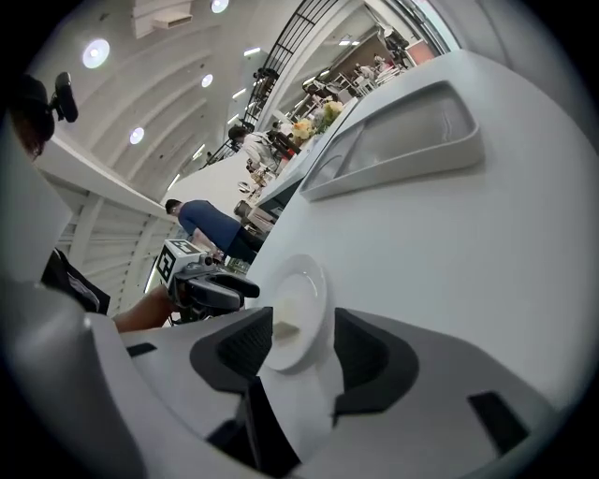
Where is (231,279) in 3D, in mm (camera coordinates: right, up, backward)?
(-131, -75, -242)

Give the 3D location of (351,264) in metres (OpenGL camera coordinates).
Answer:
(0.052, -0.026, -0.142)

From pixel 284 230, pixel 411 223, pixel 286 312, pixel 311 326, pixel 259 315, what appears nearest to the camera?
pixel 259 315

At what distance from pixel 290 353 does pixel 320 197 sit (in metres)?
0.26

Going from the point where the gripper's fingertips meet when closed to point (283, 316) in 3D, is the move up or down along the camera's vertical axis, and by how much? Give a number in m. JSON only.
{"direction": "down", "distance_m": 0.052}

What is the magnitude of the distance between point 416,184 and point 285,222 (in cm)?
30.1

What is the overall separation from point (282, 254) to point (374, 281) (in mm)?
210

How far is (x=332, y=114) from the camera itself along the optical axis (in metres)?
0.65

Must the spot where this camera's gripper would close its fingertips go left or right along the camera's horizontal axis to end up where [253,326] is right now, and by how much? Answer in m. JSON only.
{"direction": "left", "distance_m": 0.021}

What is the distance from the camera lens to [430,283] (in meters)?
0.07

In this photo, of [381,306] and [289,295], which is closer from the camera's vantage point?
[381,306]

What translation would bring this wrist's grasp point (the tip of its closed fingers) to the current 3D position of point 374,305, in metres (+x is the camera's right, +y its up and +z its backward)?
(0.066, 0.000, 0.006)

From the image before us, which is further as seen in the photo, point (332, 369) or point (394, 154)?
point (394, 154)

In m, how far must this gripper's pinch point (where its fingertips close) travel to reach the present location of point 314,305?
0.05

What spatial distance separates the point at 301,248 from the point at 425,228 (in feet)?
0.59

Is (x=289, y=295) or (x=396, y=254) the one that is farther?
(x=289, y=295)

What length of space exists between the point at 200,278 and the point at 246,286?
0.269 feet

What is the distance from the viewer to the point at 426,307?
6.9 centimetres

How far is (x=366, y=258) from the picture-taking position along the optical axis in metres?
0.13

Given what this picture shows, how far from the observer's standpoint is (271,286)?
9.28 inches

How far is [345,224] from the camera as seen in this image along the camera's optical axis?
179mm

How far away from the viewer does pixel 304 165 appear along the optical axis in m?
0.50

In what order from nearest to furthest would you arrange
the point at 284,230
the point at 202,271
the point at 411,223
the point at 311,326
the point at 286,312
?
1. the point at 411,223
2. the point at 311,326
3. the point at 286,312
4. the point at 202,271
5. the point at 284,230

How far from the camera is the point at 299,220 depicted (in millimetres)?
308

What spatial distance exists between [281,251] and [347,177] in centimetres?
20.0

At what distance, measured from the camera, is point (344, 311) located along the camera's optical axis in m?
0.08

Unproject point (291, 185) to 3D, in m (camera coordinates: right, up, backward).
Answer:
(-0.046, 0.237, -0.600)
